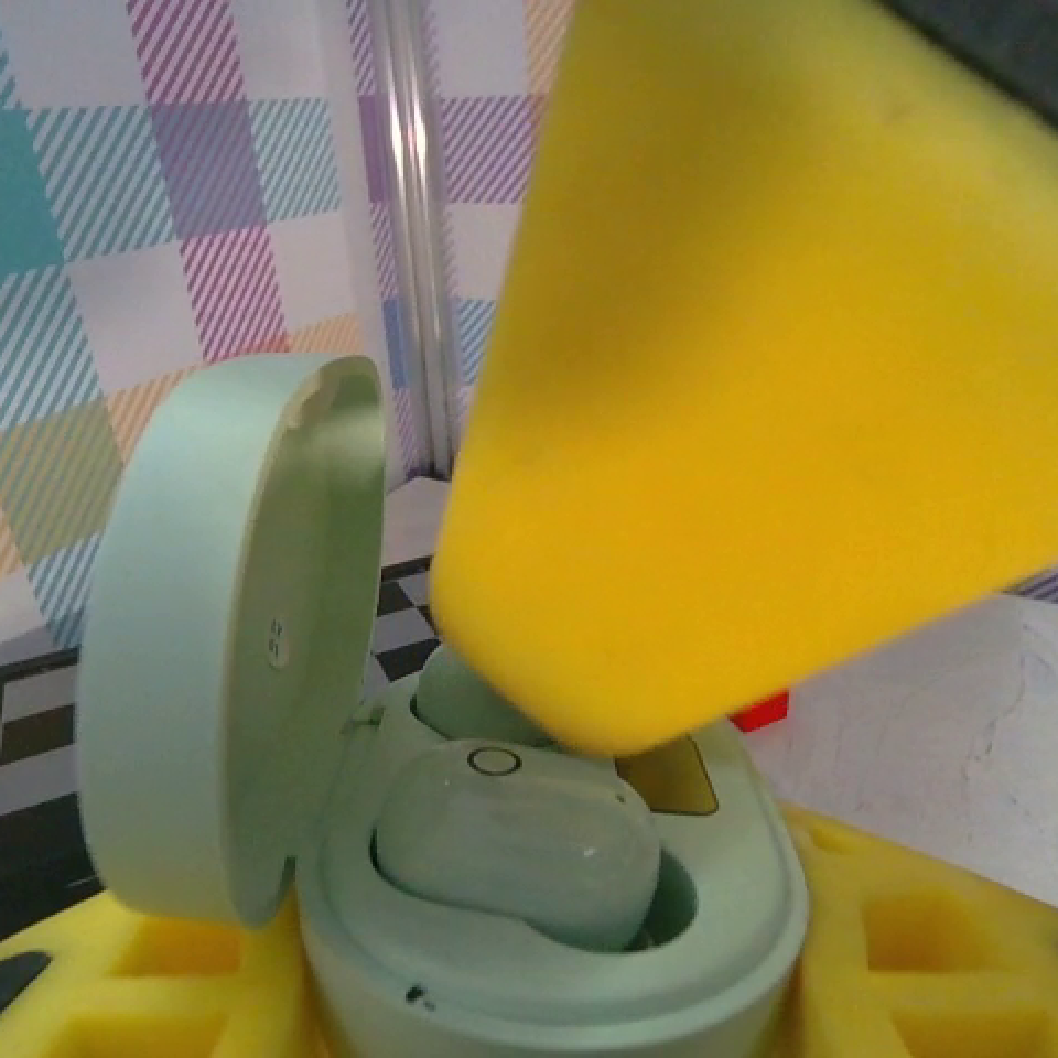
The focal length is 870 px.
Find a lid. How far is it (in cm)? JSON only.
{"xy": [192, 567], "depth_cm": 4.5}
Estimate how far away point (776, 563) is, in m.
0.040
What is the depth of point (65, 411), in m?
0.562
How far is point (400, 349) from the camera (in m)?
0.856
